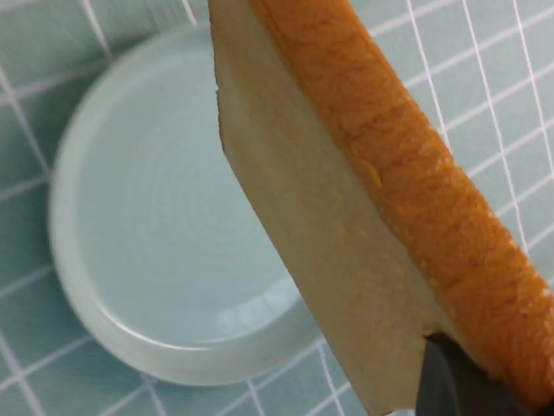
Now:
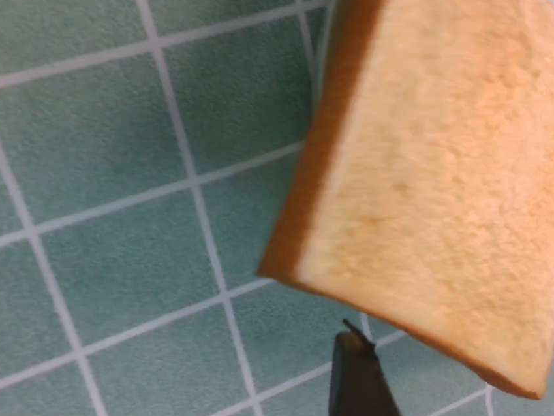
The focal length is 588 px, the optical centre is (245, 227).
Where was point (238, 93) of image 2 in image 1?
[7, 237]
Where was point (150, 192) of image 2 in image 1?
out of view
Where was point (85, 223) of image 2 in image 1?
out of view
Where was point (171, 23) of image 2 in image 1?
out of view
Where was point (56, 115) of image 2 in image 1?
out of view
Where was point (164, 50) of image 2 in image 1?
out of view
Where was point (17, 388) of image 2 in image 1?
out of view
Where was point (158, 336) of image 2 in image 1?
out of view
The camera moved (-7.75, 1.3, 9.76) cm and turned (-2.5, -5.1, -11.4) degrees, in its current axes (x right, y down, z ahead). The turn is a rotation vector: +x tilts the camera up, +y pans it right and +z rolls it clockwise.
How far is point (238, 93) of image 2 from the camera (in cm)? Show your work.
Same point in image 1: (7, 237)
Lens distortion: small
Corrected for the turn = (7, 237) rotated by (2.5, 5.1, 11.4) degrees = (70, 171)
Shift in x = 70 - 238 = -168 px
Pixels from centre = 70 - 245 = -175 px
Depth = (focal length × move right - pixels from centre × move ahead) / shift = (588 × (-7.75) - (-175) × 9.76) / (-168) = (-4557 - (-1708)) / (-168) = -2849 / (-168) = 17.0 cm
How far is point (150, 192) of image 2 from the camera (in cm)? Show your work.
Same point in image 1: out of view, so can't triangulate
Depth ≈ 16.8 cm
